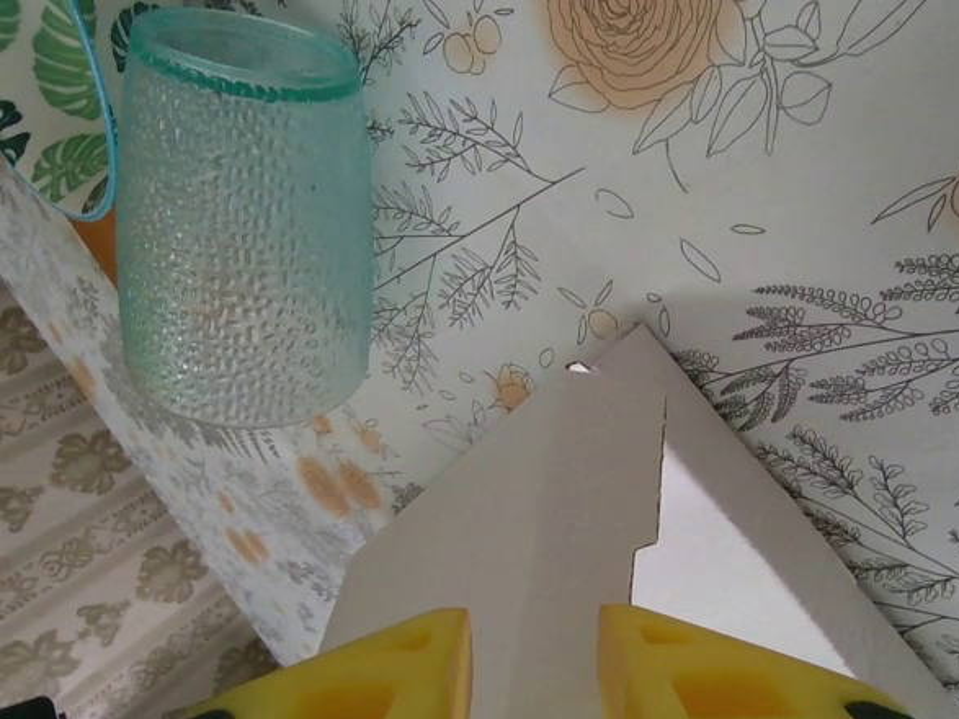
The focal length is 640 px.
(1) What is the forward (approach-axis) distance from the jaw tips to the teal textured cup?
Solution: 0.092m
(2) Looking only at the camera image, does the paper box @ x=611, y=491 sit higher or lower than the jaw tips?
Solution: Higher
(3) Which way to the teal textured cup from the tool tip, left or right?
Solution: Left
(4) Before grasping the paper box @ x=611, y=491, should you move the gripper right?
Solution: Yes
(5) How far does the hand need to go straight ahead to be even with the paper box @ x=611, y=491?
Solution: 0.040m
